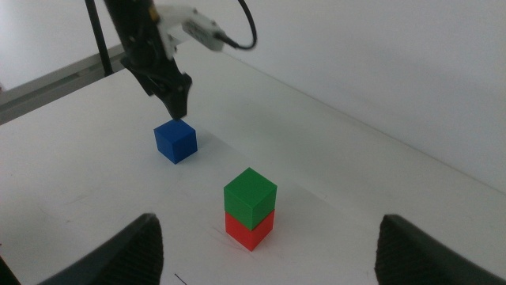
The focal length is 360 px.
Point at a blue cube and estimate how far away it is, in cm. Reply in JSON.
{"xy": [175, 141], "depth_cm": 58.5}
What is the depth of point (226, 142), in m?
0.667
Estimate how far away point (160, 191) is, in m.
0.576
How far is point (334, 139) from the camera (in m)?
0.692
